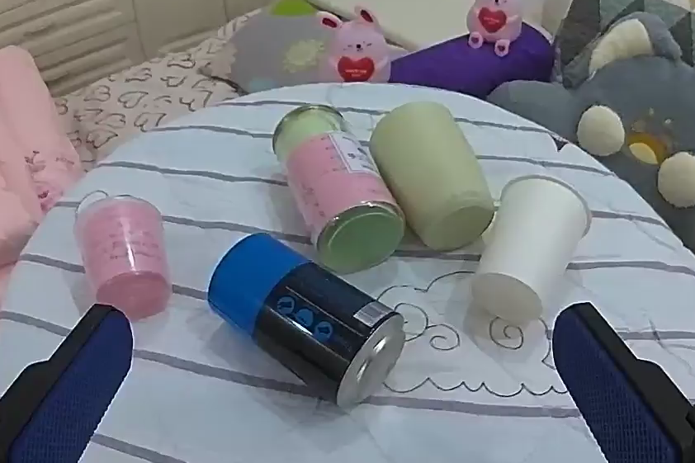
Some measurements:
Looking at this photo, which side of the pink-labelled canister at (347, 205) holds the small pink cup at (118, 231), right or left?
left

Which side of centre would the small pink cup at (118, 231) appear on in a copy of this photo wrongly mirrored left-to-right once, right or left?
right

If the white paper cup at (545, 219) were pushed toward the right edge of the photo, would it get horizontally farther from the pink-labelled canister?
yes

Which way would you flick the white paper cup at (545, 219), left or right from the camera's view, to widen its gap to the green cup at (430, 167)?
right

